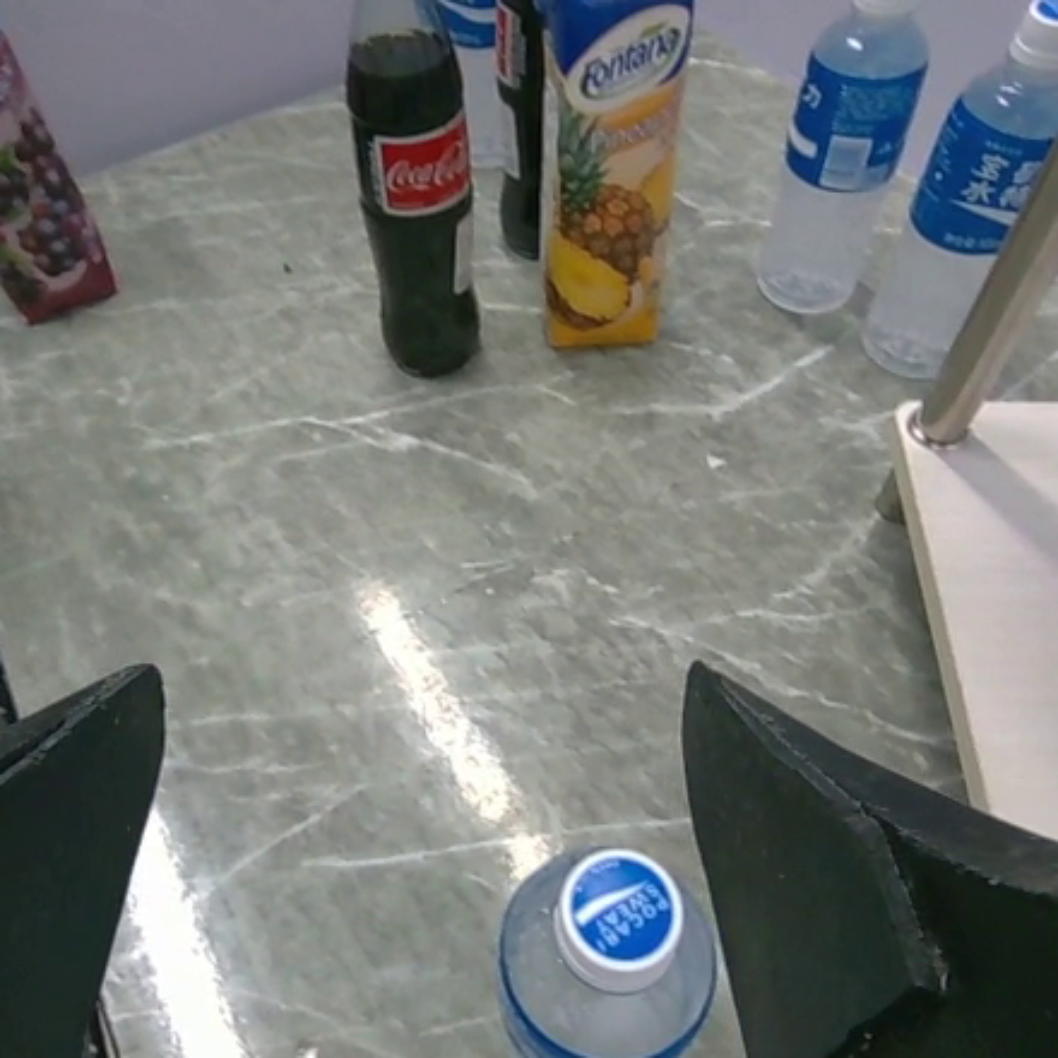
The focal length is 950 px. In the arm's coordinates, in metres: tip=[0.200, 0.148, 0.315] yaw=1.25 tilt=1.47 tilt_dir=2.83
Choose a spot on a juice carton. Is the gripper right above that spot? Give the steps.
Juice carton: at (616, 54)
Where the gripper would land: (492, 1019)
Offset right in the image ≈ 0.074 m
Offset up in the image ≈ 0.399 m
Image right, in the arm's axes = (cos(yaw), sin(yaw)) = (cos(1.25), sin(1.25)) = (0.315, 0.949)
Image up, in the arm's axes = (-sin(yaw), cos(yaw)) = (-0.949, 0.315)
Move = offset right * image right + offset up * image up = 0.074 * (0.315, 0.949) + 0.399 * (-0.949, 0.315) = (-0.355, 0.196) m
Target = tip + move = (0.200, 0.148) + (-0.355, 0.196) = (-0.155, 0.344) m
Length of the move = sqrt((-0.355)^2 + 0.196^2) = 0.406 m
Lined up (within 0.02 m)? 0.406 >= 0.02, so no
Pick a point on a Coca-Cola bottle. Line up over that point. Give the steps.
Coca-Cola bottle: at (402, 73)
Where the gripper would land: (492, 1019)
Offset right in the image ≈ -0.031 m
Offset up in the image ≈ 0.388 m
Image right, in the arm's axes = (cos(yaw), sin(yaw)) = (cos(1.25), sin(1.25)) = (0.315, 0.949)
Image up, in the arm's axes = (-sin(yaw), cos(yaw)) = (-0.949, 0.315)
Move = offset right * image right + offset up * image up = -0.031 * (0.315, 0.949) + 0.388 * (-0.949, 0.315) = (-0.378, 0.093) m
Target = tip + move = (0.200, 0.148) + (-0.378, 0.093) = (-0.178, 0.241) m
Length of the move = sqrt((-0.378)^2 + 0.093^2) = 0.389 m
Lined up already (within 0.02 m)? 0.389 >= 0.02, so no
